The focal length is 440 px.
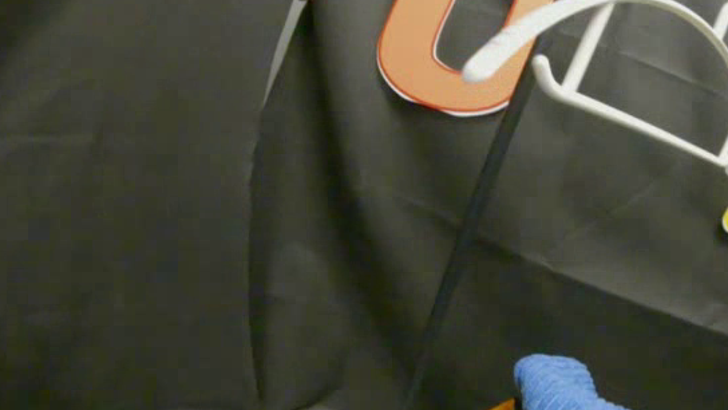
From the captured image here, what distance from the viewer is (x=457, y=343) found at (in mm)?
682

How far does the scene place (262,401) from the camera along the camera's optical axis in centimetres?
95.6

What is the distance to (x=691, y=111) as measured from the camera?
1.365 ft

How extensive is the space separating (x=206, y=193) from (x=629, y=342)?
741 mm

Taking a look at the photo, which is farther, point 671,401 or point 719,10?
point 671,401

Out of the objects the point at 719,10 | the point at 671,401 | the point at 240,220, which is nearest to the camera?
the point at 719,10

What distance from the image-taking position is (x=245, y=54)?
65.7 centimetres

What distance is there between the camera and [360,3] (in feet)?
2.15

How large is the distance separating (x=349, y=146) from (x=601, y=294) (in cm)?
47.3

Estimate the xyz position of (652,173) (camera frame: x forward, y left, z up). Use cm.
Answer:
(46.0, -36.7, 5.0)

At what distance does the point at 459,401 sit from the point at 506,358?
0.17 meters

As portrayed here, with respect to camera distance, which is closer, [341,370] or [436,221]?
[436,221]

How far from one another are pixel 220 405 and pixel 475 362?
0.66 metres

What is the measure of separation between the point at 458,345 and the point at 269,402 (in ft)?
1.86

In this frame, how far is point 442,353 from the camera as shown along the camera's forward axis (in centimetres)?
70.3

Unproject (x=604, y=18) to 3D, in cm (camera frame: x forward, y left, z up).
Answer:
(14.8, -9.5, 9.5)

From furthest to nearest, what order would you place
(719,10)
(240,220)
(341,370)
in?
(341,370) → (240,220) → (719,10)

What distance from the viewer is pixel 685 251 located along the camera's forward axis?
451mm

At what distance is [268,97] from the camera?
765 mm

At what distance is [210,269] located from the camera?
773 millimetres

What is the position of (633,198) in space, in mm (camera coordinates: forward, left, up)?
(480, -350, 11)

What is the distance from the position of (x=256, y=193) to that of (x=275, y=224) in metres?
0.08
